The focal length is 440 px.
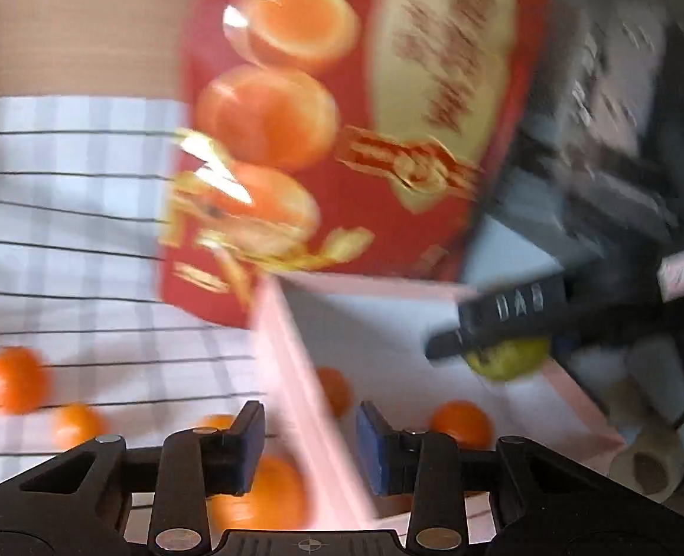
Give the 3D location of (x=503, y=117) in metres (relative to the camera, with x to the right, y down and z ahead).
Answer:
(0.135, -0.134, 0.334)

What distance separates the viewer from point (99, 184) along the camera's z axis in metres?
0.331

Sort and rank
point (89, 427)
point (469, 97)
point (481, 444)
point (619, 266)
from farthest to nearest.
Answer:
point (469, 97)
point (481, 444)
point (89, 427)
point (619, 266)

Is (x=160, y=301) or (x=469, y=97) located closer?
(x=469, y=97)

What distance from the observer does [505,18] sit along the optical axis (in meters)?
0.292

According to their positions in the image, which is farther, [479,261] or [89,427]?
[479,261]

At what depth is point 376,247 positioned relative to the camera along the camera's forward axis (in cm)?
33.5

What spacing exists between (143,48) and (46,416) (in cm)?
28.5

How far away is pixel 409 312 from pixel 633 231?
21.4 centimetres

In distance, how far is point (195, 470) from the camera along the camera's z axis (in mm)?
76

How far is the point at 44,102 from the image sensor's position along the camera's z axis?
0.909ft

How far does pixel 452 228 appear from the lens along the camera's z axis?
351mm

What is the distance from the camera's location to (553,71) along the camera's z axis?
352mm

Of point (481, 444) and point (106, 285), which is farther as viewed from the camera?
point (106, 285)

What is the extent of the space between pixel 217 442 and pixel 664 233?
0.358 meters

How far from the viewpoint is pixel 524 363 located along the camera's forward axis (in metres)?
0.201

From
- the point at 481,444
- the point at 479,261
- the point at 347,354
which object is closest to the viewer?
the point at 481,444

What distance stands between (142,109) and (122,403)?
0.767 ft

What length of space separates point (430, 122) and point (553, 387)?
0.701ft

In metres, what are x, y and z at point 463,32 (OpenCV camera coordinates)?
(0.094, -0.183, 0.285)

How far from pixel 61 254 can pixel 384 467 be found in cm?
30.5

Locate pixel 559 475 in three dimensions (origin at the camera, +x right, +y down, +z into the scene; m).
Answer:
(0.046, 0.040, 0.077)

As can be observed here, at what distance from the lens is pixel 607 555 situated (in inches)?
1.95
